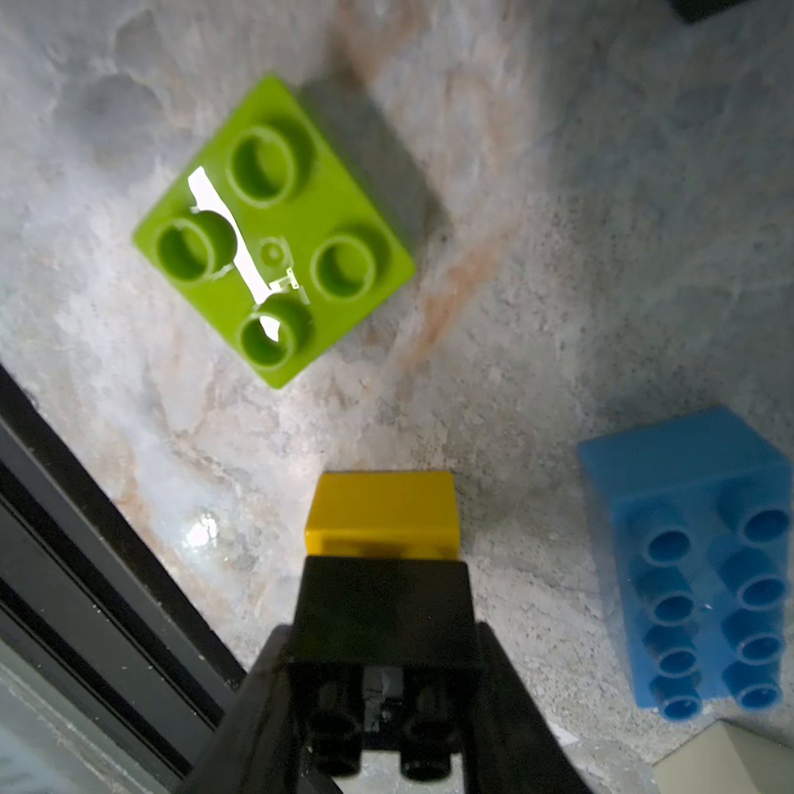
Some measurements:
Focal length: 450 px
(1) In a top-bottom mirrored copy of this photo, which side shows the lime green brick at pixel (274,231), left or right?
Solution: Left
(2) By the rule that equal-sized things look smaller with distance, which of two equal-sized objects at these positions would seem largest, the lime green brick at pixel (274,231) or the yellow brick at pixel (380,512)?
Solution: The lime green brick
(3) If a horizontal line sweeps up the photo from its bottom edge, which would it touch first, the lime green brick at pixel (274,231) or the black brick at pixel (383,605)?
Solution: The black brick
